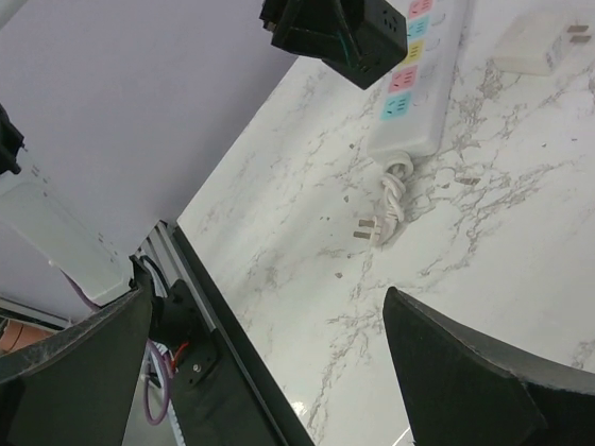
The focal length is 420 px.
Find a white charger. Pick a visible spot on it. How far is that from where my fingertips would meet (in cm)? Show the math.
Where the fingertips would meet: pixel (265, 301), depth: about 14.9 cm
White charger: pixel (539, 39), depth: about 39.8 cm
Ahead = object depth - fingertip depth = 39.8 - 14.9 = 24.9 cm
Right of the fingertips: about 26.1 cm
Down from the fingertips: about -21.8 cm
Distance = sqrt(ahead^2 + right^2 + down^2) = sqrt(24.9^2 + 26.1^2 + (-21.8)^2) = 42.1 cm
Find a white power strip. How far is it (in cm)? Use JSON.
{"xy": [406, 131], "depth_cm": 46.4}
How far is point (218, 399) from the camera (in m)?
0.52
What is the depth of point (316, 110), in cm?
65.7
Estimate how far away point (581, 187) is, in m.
0.34
